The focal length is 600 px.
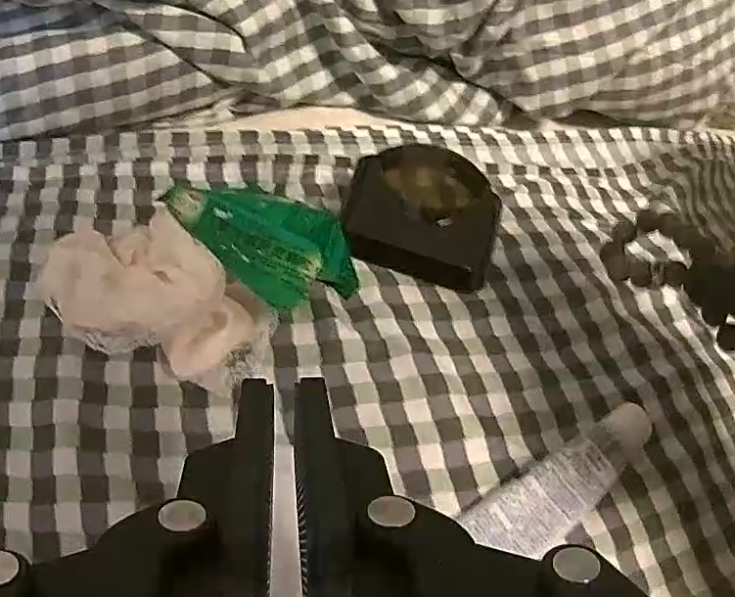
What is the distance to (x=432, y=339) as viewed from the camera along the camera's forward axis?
25.5cm

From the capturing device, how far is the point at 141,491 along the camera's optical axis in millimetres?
183

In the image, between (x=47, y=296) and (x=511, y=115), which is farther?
(x=511, y=115)

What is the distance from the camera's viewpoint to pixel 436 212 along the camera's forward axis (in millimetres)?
262

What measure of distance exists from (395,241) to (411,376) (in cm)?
5.9

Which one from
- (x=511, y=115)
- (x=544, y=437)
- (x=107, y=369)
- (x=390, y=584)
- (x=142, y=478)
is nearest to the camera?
(x=390, y=584)

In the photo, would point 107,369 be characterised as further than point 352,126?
No

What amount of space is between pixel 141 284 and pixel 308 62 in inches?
7.86

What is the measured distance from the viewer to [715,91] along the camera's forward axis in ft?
1.23

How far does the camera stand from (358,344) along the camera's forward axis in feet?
0.81

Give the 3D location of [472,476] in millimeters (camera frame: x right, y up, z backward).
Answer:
(40, -66, -217)

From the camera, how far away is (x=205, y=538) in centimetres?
7.0

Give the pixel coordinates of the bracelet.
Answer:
(642, 250)

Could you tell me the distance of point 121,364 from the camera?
214 millimetres

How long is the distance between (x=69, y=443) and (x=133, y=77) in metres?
0.20

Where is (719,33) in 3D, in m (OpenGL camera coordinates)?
(0.263, 0.179, -0.352)

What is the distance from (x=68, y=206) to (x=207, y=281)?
0.346 ft

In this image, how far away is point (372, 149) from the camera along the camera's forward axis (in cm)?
33.1
